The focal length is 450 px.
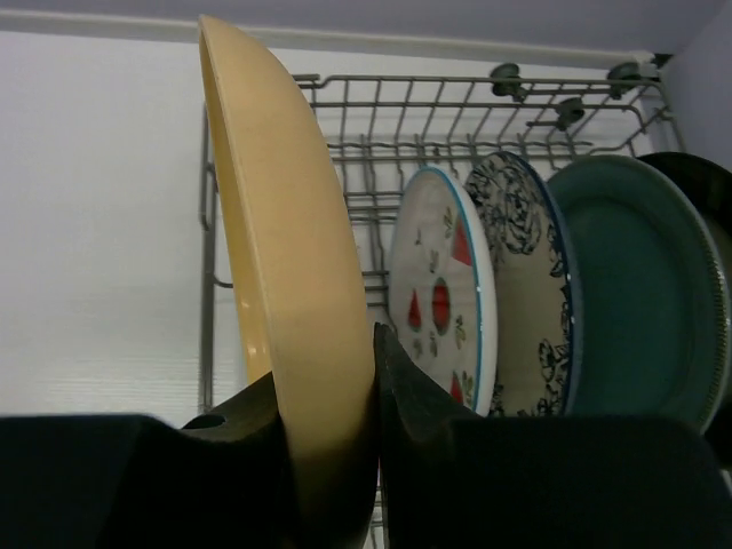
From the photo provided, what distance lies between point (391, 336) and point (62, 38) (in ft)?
1.845

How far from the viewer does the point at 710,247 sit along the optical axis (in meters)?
0.227

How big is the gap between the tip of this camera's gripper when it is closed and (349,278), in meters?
0.059

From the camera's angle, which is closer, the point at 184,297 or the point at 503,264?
the point at 503,264

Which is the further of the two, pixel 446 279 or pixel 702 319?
pixel 446 279

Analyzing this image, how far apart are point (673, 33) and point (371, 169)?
0.417 m

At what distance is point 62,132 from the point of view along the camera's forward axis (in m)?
0.445

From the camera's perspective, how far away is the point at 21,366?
375 mm

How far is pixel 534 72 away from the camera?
0.547 m

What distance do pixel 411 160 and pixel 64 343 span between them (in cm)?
36.8

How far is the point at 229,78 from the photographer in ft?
0.317

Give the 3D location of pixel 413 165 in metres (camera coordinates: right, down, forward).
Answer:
(0.048, -0.118, 0.477)

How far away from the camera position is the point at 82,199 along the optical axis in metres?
0.425

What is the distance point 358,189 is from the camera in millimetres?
460

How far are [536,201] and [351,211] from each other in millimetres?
215

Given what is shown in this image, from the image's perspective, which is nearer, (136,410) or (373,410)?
(373,410)

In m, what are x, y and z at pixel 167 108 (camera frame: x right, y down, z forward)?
(-0.210, -0.178, 0.470)

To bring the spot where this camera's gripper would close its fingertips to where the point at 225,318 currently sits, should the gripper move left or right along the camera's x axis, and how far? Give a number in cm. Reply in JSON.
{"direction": "left", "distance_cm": 12.3}

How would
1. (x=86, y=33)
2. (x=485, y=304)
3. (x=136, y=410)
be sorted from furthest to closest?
(x=86, y=33) → (x=136, y=410) → (x=485, y=304)

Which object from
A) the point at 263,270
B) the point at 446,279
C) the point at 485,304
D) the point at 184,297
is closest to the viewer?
the point at 263,270

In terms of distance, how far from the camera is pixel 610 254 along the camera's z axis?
1.012ft

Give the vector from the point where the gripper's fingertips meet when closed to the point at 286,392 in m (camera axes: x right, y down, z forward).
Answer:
(-0.010, 0.003, -0.063)

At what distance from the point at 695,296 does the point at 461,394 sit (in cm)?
13.8

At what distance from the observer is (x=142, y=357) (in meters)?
0.388

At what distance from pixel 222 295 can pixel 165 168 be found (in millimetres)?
147

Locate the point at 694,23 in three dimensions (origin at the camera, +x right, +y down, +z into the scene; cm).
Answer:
(38.5, -29.9, 52.6)

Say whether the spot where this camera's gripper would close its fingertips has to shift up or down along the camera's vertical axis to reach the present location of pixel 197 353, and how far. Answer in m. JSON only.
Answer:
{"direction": "down", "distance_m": 0.048}
